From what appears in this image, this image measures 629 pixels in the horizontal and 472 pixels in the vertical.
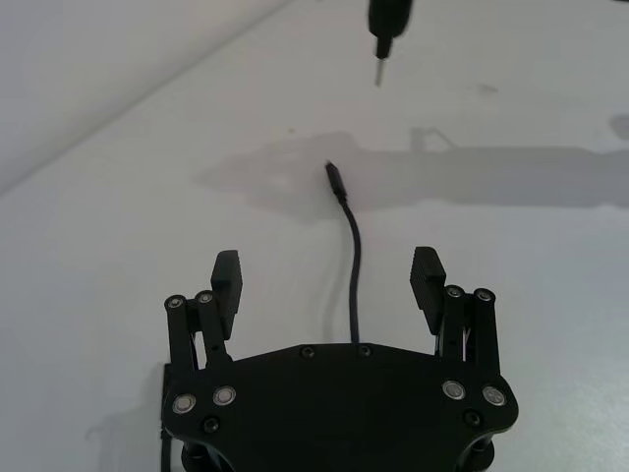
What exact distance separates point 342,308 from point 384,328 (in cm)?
3.1

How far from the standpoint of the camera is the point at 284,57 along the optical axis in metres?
0.480

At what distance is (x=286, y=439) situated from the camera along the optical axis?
0.091 m

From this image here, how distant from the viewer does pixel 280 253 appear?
0.950ft

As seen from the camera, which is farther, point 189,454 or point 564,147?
point 564,147

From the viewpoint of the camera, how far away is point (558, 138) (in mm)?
320

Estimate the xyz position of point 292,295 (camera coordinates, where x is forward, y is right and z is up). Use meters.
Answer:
(0.265, -0.014, -0.039)

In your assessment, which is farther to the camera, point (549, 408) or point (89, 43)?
point (89, 43)

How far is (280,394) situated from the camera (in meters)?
0.102

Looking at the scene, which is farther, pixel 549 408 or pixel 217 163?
pixel 217 163

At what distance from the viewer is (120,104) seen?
0.422 metres

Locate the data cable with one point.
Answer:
(354,257)

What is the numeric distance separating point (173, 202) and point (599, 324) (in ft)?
1.064

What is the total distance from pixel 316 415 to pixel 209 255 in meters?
0.221

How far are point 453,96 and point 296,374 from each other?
1.152ft

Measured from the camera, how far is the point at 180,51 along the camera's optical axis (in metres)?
0.466

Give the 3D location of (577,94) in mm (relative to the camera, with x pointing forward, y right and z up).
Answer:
(353, 244, 132)

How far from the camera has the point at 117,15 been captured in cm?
39.0
